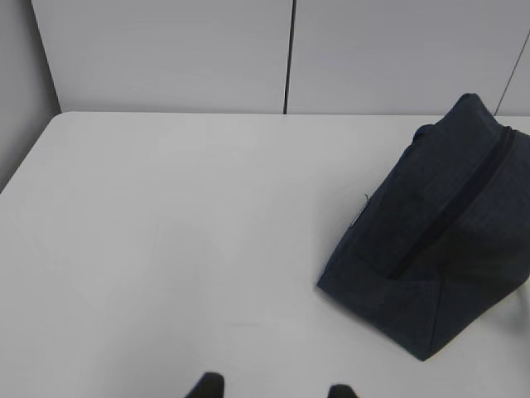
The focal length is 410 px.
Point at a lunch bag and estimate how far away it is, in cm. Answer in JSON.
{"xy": [439, 240], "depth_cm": 34.2}
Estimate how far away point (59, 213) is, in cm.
54.2
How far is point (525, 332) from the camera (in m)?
0.427
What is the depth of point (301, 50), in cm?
71.4
